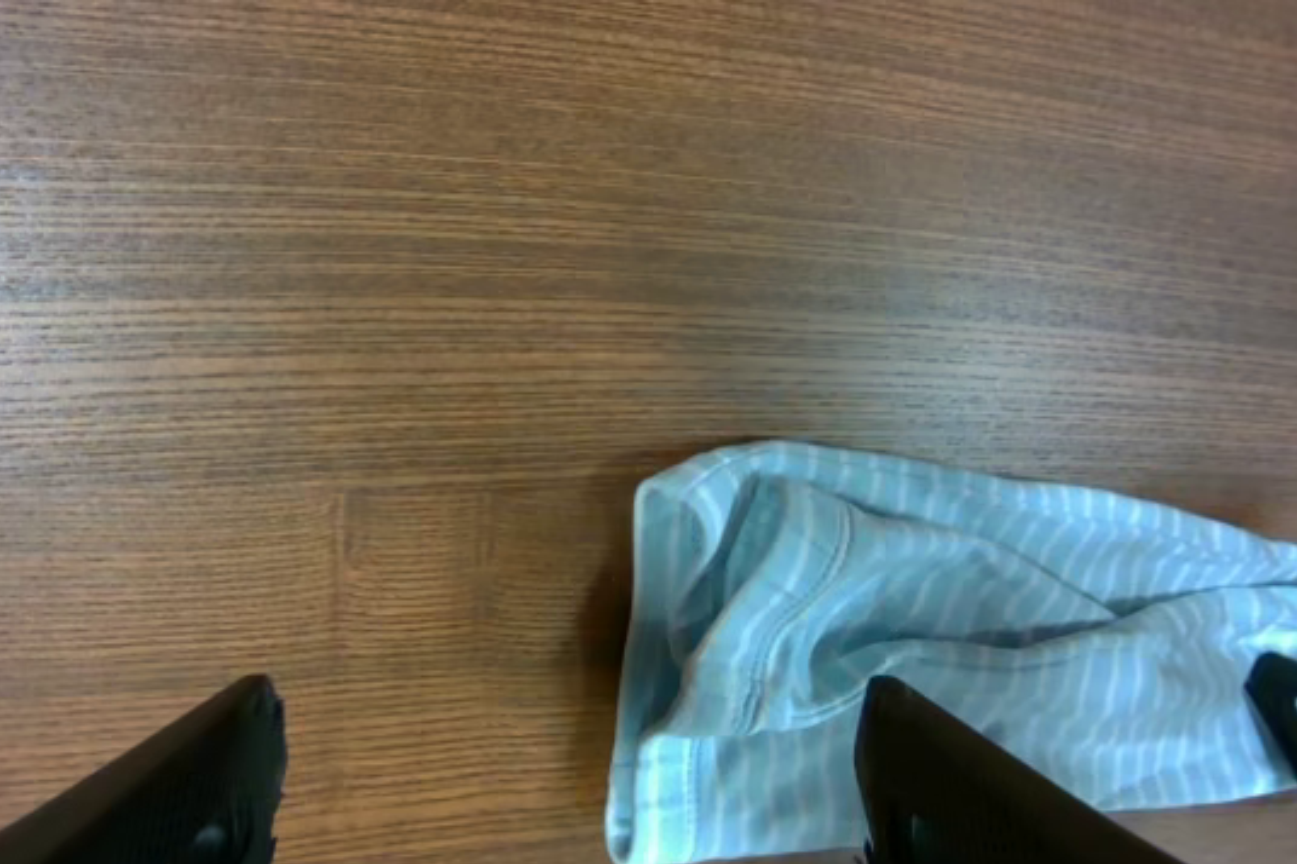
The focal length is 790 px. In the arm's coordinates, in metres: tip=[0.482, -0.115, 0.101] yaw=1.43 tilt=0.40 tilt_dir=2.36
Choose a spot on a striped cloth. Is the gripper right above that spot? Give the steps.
Striped cloth: at (1073, 608)
Where the gripper would land: (469, 509)
Gap right in the picture ~ 0.190 m
Gap up in the picture ~ -0.041 m
Picture right, in the arm's axes = (cos(yaw), sin(yaw)) = (cos(1.43), sin(1.43)) = (0.140, 0.990)
Picture up, in the arm's axes = (-sin(yaw), cos(yaw)) = (-0.990, 0.140)
Move = gap right * picture right + gap up * picture up = 0.190 * (0.140, 0.990) + (-0.041) * (-0.990, 0.140) = (0.067, 0.182) m
New position = tip + move = (0.482, -0.115) + (0.067, 0.182) = (0.549, 0.067) m
Distance to move = sqrt(0.067**2 + 0.182**2) = 0.194 m
Lined up (within 0.02 m)? 0.194 >= 0.02, so no
